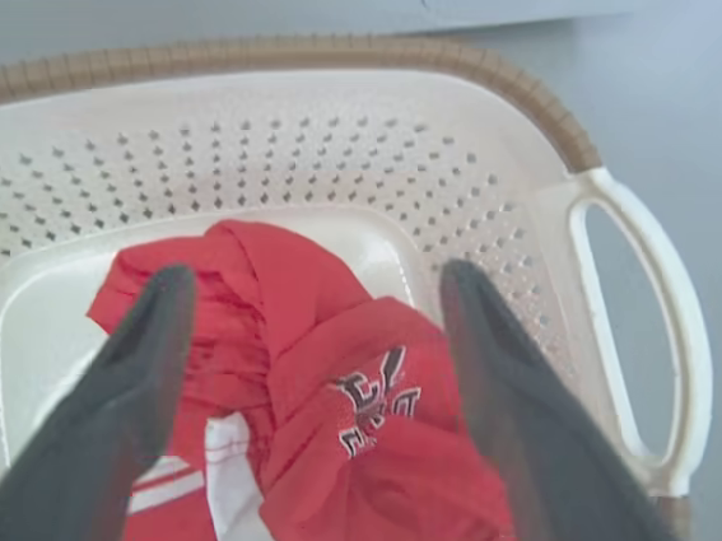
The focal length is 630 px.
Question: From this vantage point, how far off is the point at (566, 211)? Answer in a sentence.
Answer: The photo places the point at (566, 211) at a depth of 26.6 centimetres.

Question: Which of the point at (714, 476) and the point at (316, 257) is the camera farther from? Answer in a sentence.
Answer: In terms of distance to the camera, between the point at (714, 476) and the point at (316, 257) the larger belongs to the point at (714, 476).

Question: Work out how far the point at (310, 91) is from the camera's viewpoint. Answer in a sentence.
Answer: The estimated depth of the point at (310, 91) from the camera is 24.1 centimetres.

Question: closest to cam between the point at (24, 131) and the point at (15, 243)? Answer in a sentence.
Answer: Comparing the point at (24, 131) and the point at (15, 243), the smaller distance from the camera belongs to the point at (24, 131).

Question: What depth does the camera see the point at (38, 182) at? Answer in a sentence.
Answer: Looking through the camera, the point at (38, 182) is about 26.3 centimetres away.

